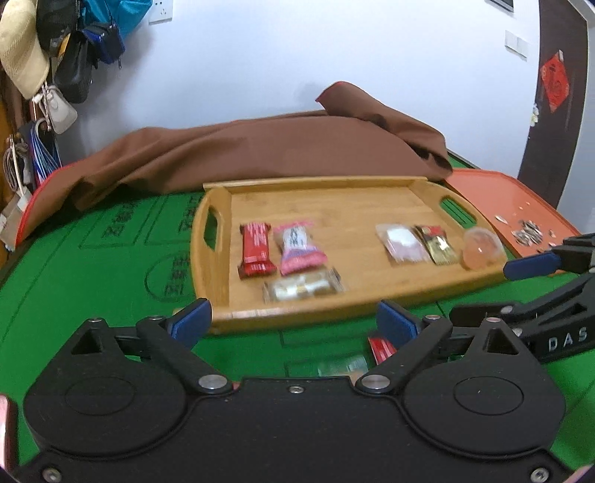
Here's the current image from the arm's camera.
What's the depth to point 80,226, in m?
Roughly 0.344 meters from the viewpoint.
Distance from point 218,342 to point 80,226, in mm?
325 millimeters
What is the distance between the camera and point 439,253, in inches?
Its depth is about 11.4 inches.
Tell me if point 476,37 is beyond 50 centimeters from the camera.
Yes.
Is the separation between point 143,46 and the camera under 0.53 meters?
No.
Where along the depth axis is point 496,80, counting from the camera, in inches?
Approximately 33.6 inches.
